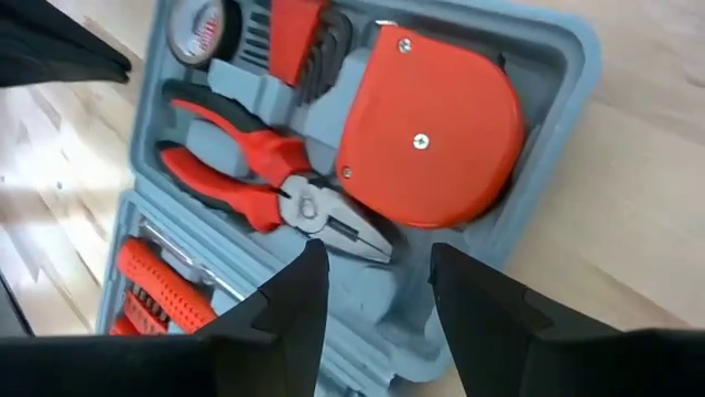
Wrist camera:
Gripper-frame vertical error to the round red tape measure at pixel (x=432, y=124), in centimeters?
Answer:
3.9 cm up.
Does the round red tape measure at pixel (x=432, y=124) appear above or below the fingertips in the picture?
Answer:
Above.
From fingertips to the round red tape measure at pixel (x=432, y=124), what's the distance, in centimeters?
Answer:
Approximately 4.4 cm.
